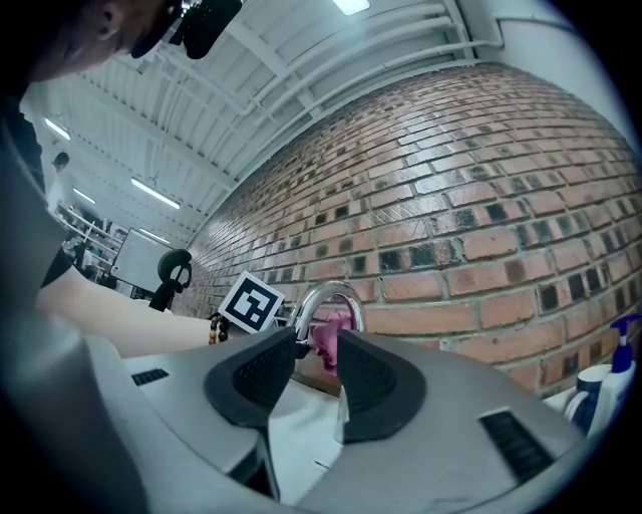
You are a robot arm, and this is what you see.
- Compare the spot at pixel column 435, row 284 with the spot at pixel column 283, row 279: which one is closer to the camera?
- the spot at pixel column 435, row 284
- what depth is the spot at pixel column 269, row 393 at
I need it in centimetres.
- 7.3 cm
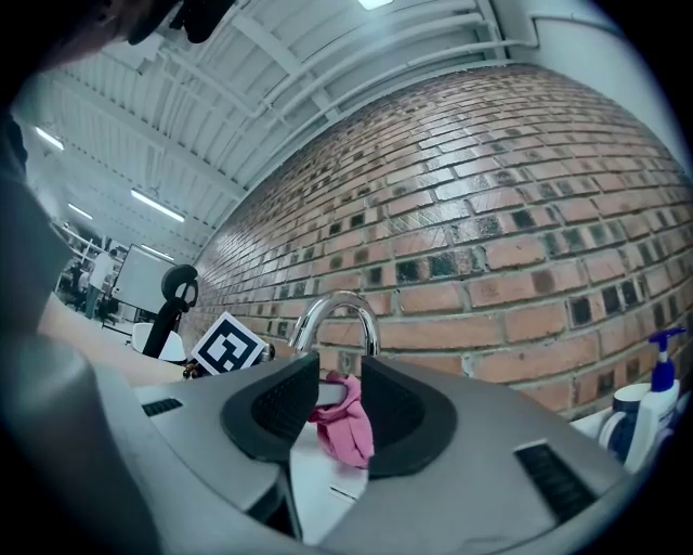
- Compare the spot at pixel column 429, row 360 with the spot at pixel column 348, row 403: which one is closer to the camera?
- the spot at pixel column 348, row 403
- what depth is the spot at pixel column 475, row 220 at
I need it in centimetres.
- 26.4 cm
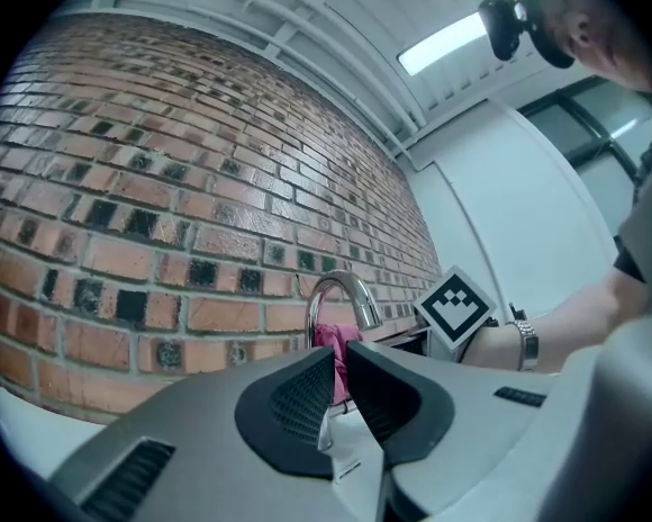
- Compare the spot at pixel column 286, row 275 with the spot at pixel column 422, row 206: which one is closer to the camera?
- the spot at pixel column 286, row 275
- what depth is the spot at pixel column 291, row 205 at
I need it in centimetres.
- 41.1 cm
